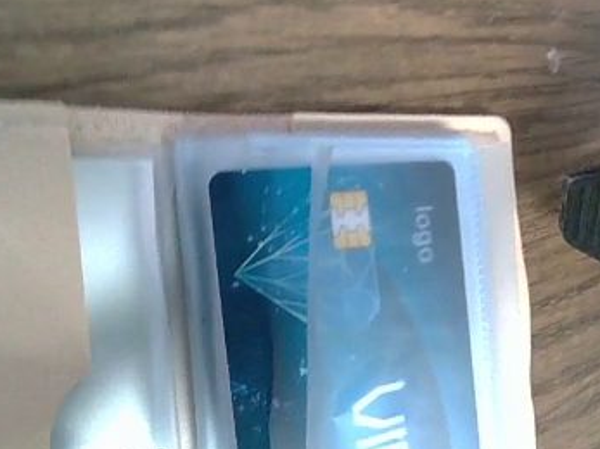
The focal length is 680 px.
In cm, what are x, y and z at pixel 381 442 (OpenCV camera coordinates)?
(1.6, 4.3, 13.1)

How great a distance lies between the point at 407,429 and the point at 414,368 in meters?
0.012

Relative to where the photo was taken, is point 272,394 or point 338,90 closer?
point 272,394

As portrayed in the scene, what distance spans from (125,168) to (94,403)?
3.9cm

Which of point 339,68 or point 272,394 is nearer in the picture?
point 272,394

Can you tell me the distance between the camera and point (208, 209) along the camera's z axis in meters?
0.119

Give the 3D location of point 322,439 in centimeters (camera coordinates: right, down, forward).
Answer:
(0.4, 4.0, 12.6)

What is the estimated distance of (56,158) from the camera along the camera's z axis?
0.111m

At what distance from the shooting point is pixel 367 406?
5.13 inches

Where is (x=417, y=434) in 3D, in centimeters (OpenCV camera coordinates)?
(2.4, 4.3, 13.5)

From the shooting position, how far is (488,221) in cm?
14.9

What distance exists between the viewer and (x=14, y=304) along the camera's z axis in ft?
0.353

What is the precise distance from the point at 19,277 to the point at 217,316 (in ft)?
0.101

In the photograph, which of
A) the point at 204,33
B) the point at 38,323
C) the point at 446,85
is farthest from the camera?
the point at 446,85

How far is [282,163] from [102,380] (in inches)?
1.88

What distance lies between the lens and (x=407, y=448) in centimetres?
13.4

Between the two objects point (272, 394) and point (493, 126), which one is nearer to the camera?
point (272, 394)

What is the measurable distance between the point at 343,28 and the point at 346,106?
0.017m

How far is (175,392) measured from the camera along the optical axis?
0.393ft

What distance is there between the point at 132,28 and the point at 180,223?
0.037m

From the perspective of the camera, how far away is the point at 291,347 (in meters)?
0.124

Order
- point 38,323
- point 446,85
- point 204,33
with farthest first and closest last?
point 446,85
point 204,33
point 38,323

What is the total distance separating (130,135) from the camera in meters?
0.122
